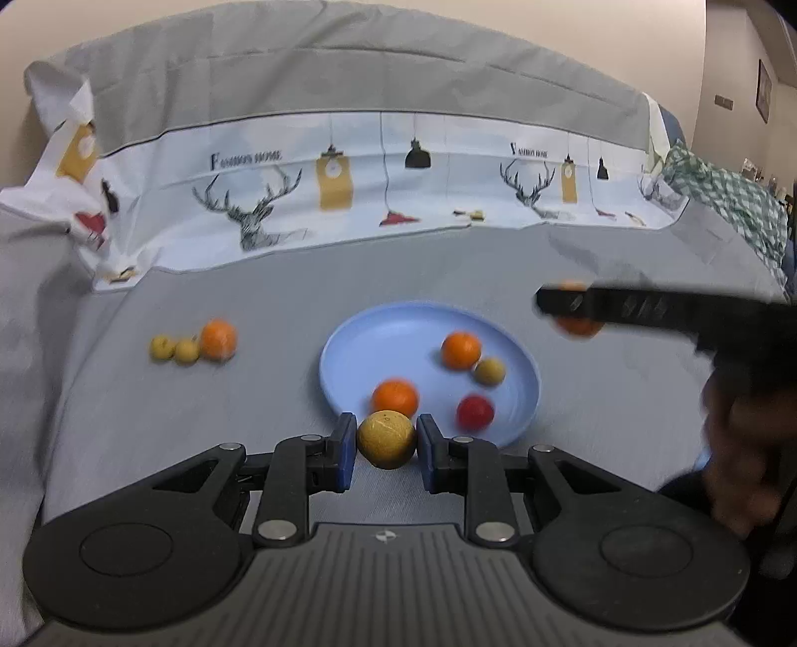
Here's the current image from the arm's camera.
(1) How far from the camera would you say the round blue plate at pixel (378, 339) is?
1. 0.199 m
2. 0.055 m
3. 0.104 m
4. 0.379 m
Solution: 4. 0.379 m
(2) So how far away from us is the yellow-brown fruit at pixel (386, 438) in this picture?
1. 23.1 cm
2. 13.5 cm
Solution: 2. 13.5 cm
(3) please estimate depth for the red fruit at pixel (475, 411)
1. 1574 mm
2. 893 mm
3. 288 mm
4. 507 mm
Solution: 3. 288 mm
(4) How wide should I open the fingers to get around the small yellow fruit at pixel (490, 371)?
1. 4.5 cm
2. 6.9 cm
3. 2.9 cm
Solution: 3. 2.9 cm
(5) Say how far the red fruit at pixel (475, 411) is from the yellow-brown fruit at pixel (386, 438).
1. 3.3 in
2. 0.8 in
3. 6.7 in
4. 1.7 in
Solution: 3. 6.7 in
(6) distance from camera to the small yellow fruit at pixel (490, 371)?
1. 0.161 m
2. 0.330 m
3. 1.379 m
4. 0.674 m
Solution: 2. 0.330 m
